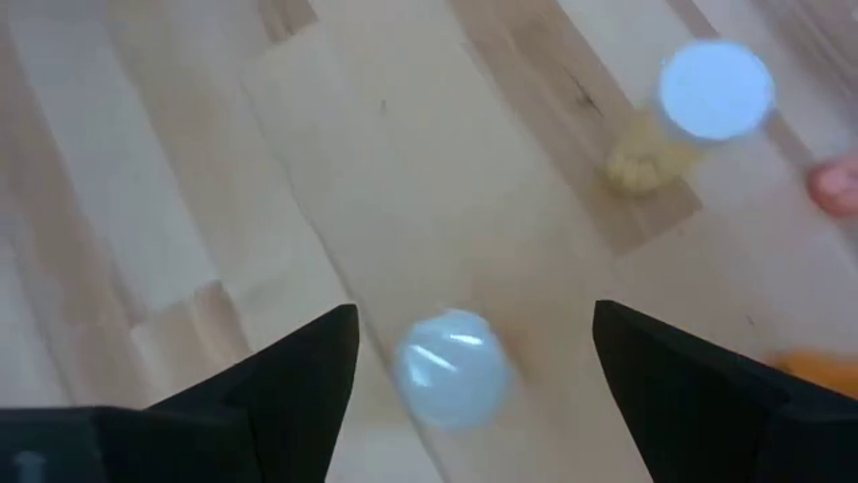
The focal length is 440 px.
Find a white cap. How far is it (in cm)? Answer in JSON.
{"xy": [716, 85], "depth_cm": 10.1}
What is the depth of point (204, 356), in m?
0.17
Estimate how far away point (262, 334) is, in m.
0.17
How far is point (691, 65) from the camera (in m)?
0.10
